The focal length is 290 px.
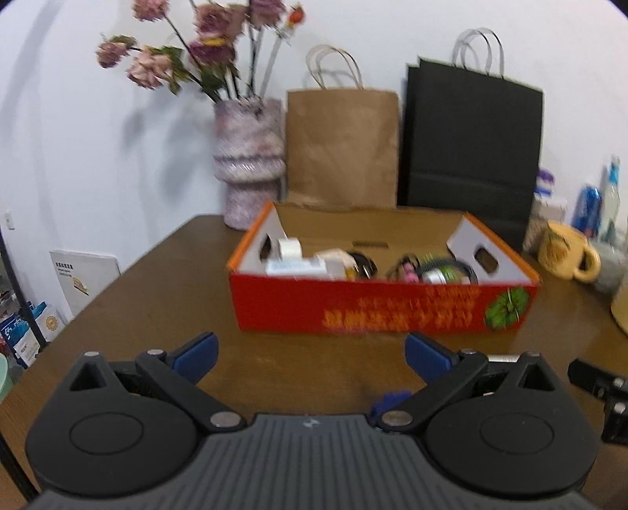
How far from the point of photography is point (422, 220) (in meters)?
0.456

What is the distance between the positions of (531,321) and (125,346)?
1.587 feet

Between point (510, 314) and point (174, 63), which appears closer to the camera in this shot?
point (510, 314)

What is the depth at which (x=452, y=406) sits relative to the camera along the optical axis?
0.200ft

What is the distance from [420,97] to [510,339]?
0.378 m

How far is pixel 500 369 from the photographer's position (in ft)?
0.266

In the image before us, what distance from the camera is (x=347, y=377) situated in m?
0.242

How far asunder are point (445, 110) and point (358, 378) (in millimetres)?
421

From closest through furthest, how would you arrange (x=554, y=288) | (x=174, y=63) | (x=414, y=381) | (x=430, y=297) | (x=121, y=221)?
(x=414, y=381)
(x=430, y=297)
(x=554, y=288)
(x=174, y=63)
(x=121, y=221)

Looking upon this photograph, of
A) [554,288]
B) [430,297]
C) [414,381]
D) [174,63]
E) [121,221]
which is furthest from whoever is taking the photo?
[121,221]

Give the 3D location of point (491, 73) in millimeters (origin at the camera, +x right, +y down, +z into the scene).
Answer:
(369, -390, 428)

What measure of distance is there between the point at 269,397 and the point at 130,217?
2.312ft

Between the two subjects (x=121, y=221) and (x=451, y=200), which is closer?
(x=451, y=200)

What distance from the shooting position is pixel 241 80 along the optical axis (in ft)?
1.668

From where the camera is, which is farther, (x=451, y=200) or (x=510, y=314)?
(x=451, y=200)

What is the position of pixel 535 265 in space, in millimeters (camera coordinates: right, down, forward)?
(422, 7, 437)

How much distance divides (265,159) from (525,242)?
1.734 ft

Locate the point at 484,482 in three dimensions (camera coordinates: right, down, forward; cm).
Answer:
(3.1, 4.0, 3.5)

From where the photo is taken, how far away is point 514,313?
0.874 feet

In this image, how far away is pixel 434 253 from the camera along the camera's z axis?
465 millimetres

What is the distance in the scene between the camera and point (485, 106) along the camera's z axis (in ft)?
1.242

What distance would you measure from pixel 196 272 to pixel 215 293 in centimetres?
6.7

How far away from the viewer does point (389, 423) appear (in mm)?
59
